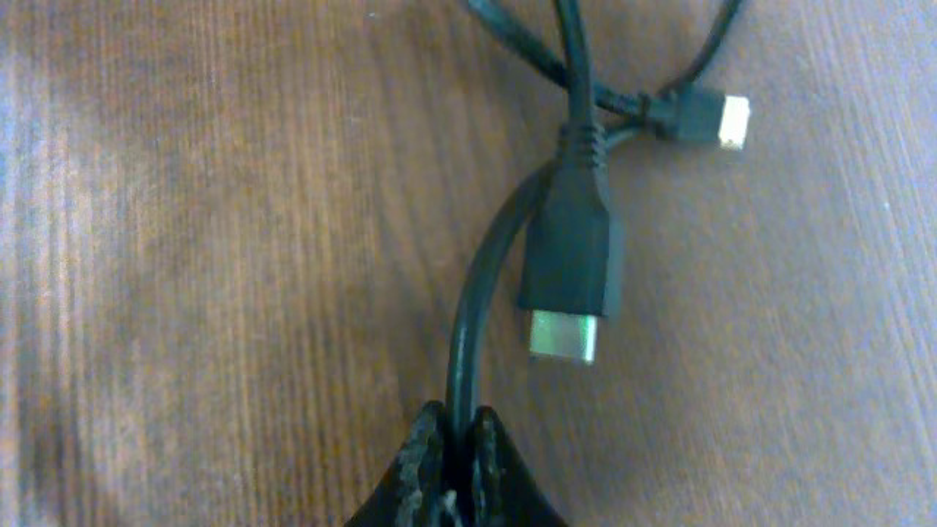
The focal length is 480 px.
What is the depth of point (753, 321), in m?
0.146
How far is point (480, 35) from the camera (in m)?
0.130
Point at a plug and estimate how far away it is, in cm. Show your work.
Pixel: (574, 251)
Endpoints: (562, 356), (591, 125)
Size in pixels = sqrt((591 - 562)^2 + (356 - 125)^2) = 233 px
True size ≈ 5.4 cm
Distance = focal length * true size / size in pixels = 480 * 5.4 / 233 = 11.1 cm
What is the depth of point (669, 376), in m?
0.129
